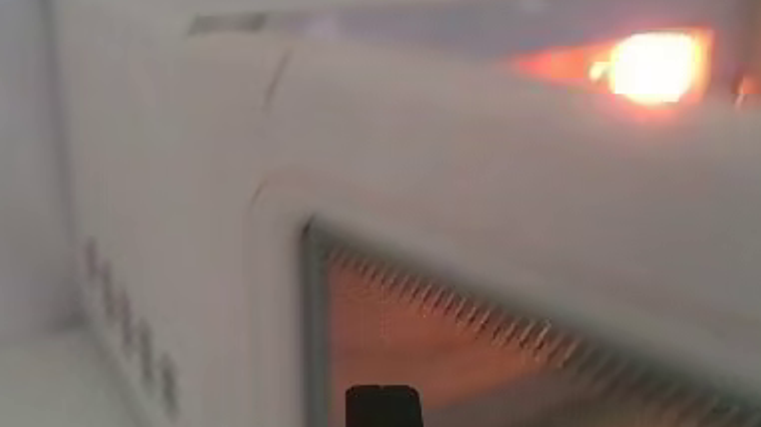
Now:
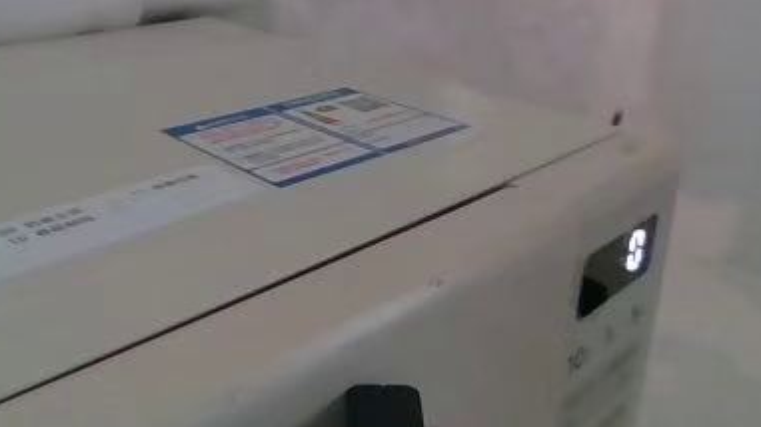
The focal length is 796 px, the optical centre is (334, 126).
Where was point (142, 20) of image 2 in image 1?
out of view
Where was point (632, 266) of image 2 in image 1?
out of view
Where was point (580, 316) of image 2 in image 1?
out of view
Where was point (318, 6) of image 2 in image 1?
out of view
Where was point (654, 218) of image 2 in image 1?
out of view
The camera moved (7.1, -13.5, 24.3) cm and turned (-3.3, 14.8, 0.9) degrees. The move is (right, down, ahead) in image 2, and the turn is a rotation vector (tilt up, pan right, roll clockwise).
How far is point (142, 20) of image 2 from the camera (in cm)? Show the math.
Same point in image 1: out of view, so can't triangulate
Depth by eye ≈ 44.8 cm
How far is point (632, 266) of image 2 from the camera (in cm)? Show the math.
Same point in image 1: out of view, so can't triangulate
Depth by eye ≈ 27.5 cm
